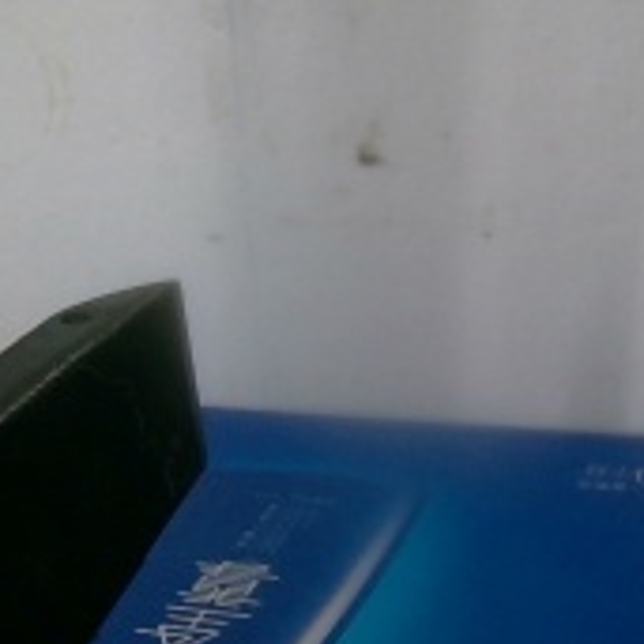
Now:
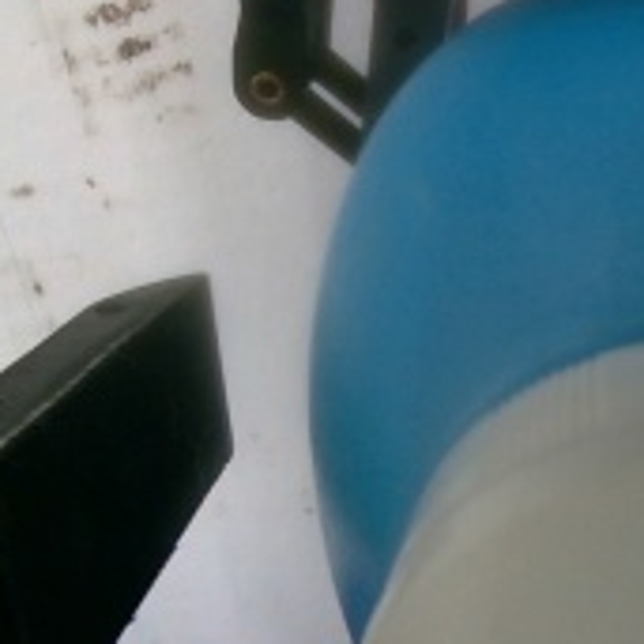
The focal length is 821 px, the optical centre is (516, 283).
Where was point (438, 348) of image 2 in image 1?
moved
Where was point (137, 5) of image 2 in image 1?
out of view
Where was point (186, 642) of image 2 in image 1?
[312, 375]
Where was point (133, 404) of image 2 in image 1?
on the gripper
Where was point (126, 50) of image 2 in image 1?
out of view
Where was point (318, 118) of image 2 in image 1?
moved
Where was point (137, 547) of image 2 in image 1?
on the gripper
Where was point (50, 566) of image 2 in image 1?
on the gripper
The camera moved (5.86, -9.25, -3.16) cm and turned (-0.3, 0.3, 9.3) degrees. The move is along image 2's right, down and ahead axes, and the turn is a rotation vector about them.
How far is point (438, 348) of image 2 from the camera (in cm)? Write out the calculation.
Same point in image 1: it moved, so can't triangulate
Depth ≈ 8.7 cm
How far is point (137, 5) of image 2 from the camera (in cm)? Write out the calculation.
Same point in image 1: out of view, so can't triangulate
Depth ≈ 24.0 cm
